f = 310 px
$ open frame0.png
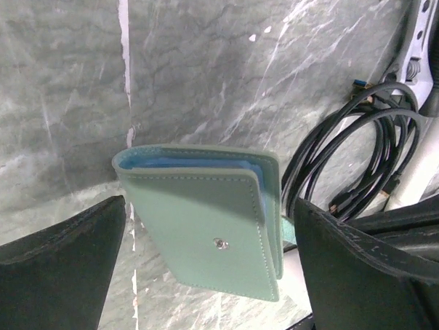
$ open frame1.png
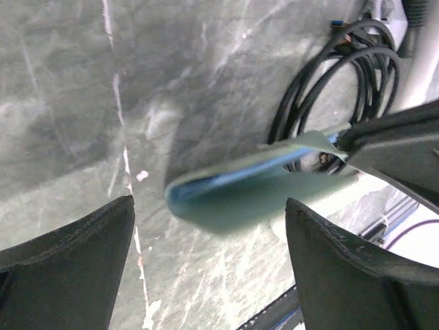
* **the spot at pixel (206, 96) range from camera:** 7.7 inches
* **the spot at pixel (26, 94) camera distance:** 5.2 inches
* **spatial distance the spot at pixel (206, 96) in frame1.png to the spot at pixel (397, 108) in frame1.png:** 10.8 inches
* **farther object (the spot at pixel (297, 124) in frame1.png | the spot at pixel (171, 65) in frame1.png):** the spot at pixel (297, 124) in frame1.png
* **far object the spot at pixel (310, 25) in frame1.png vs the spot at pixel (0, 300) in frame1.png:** the spot at pixel (310, 25) in frame1.png
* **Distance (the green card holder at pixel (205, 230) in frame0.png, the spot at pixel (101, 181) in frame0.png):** 2.3 inches
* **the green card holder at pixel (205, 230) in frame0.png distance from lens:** 6.1 inches
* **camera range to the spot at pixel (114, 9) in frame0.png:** 5.0 inches
